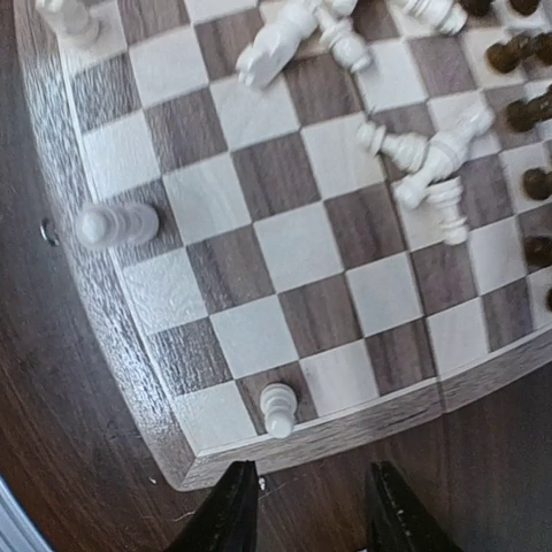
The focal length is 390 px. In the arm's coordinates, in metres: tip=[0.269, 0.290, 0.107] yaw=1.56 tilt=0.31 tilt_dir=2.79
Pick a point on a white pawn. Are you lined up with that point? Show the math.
White pawn: at (278, 407)
Where the gripper would land: (292, 378)
Error right in the image ≈ -0.007 m
Error up in the image ≈ -0.006 m
Image right, in the arm's axes = (cos(yaw), sin(yaw)) = (cos(1.56), sin(1.56)) = (0.011, 1.000)
Image up, in the arm's axes = (-sin(yaw), cos(yaw)) = (-1.000, 0.011)
Move = error right * image right + error up * image up = -0.007 * (0.011, 1.000) + (-0.006) * (-1.000, 0.011) = (0.006, -0.007) m
Target = tip + move = (0.269, 0.290) + (0.006, -0.007) = (0.275, 0.283) m
Distance to move = sqrt(0.006^2 + (-0.007)^2) = 0.009 m
Lined up (within 0.02 m)? 0.009 < 0.02, so yes
